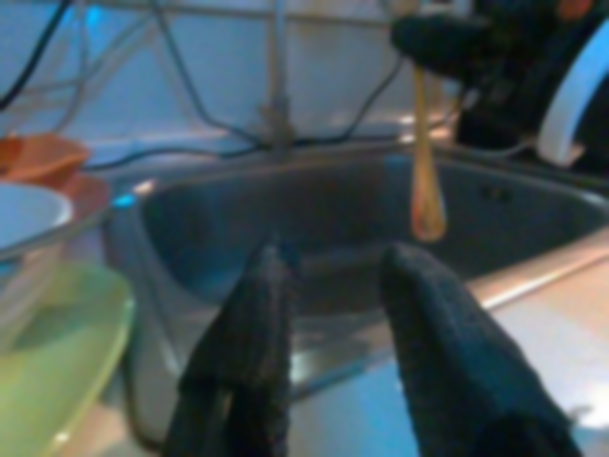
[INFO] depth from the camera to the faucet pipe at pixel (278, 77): 22.2 in
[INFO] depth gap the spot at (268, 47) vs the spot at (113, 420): 16.4 in
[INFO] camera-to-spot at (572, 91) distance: 5.6 in
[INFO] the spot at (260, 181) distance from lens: 21.6 in
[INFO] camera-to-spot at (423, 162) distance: 8.0 in
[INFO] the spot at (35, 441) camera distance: 5.2 in
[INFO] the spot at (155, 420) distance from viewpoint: 5.9 in
